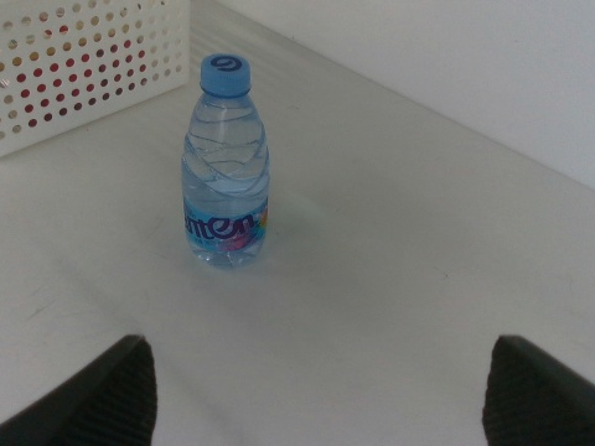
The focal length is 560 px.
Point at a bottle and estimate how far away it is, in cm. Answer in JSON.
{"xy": [224, 159], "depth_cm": 37.5}
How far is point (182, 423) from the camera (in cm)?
35.1
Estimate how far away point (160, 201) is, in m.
0.496
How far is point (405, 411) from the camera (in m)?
0.367
